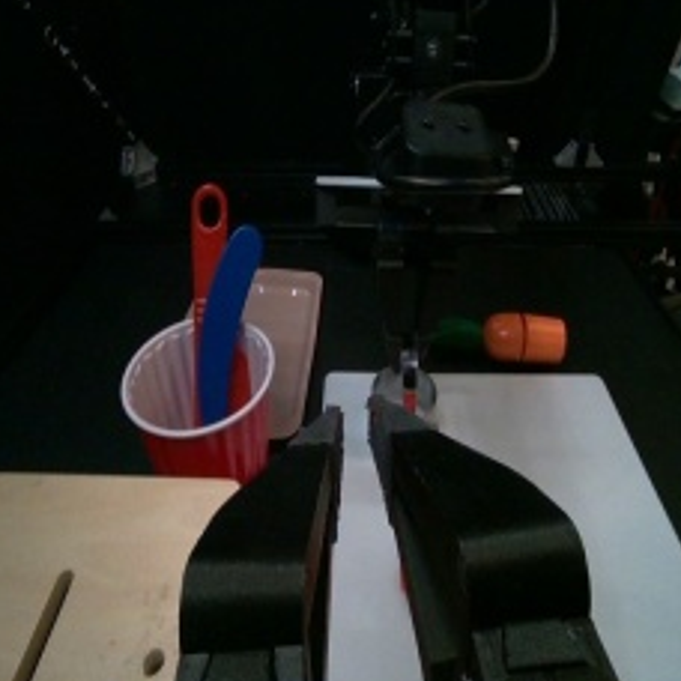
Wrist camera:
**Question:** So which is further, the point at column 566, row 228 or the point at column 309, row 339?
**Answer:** point at column 566, row 228

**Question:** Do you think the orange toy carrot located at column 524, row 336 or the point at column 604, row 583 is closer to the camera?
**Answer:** point at column 604, row 583

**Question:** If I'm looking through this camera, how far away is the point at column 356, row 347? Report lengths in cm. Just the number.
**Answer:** 48.3

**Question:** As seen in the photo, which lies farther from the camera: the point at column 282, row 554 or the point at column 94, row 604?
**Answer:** point at column 94, row 604

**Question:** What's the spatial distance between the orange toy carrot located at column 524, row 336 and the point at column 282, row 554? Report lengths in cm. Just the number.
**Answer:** 42.4

